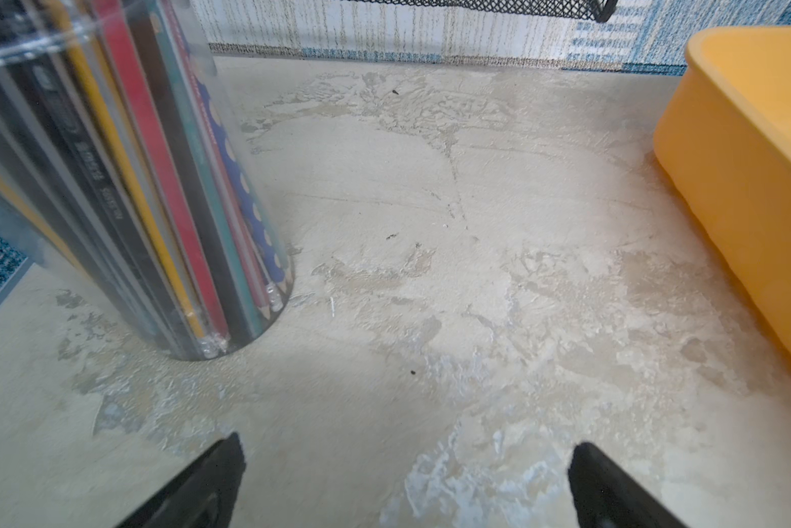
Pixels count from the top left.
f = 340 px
fingertip distance (the pencil jar) = 12cm
